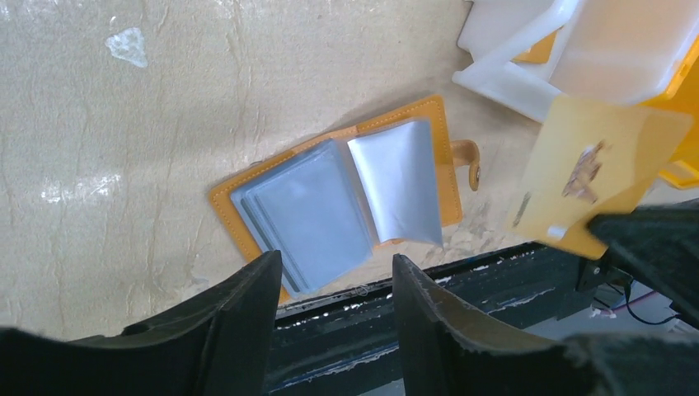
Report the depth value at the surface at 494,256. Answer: That's 13.9 inches.
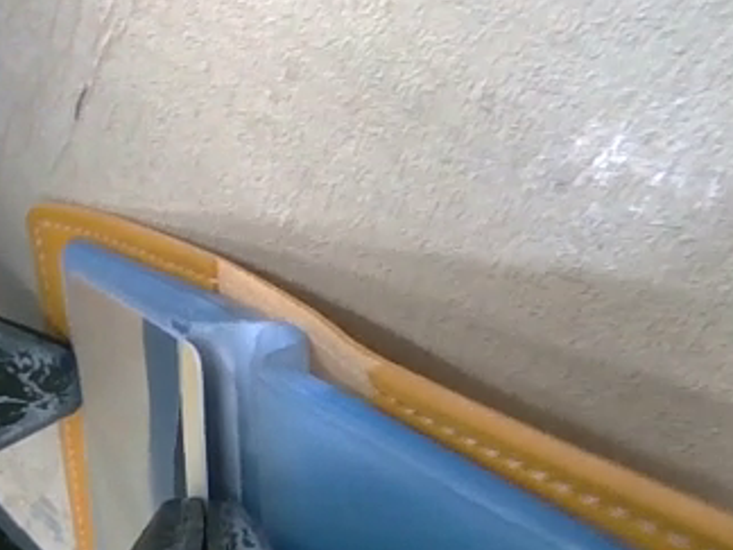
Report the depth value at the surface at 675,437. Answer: That's 4.9 inches.
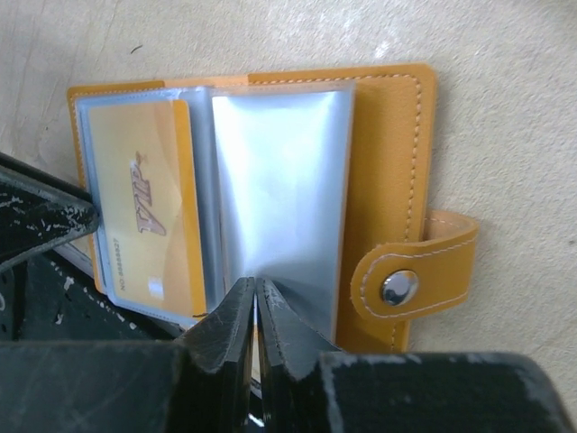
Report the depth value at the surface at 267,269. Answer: That's 5.4 inches.
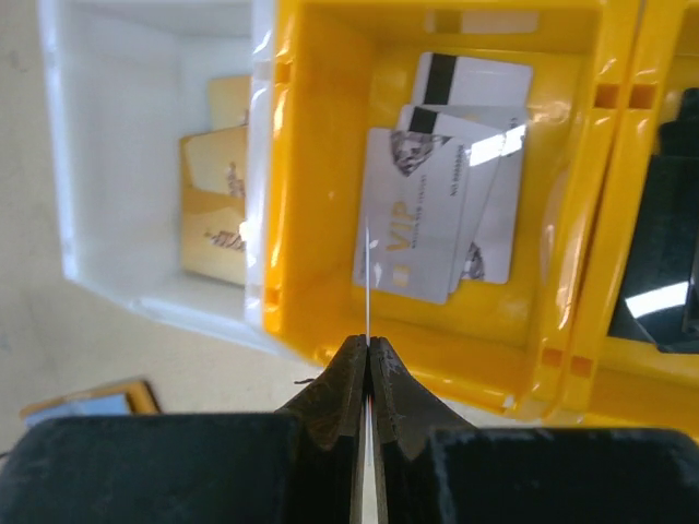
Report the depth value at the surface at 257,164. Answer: That's 7.5 inches.
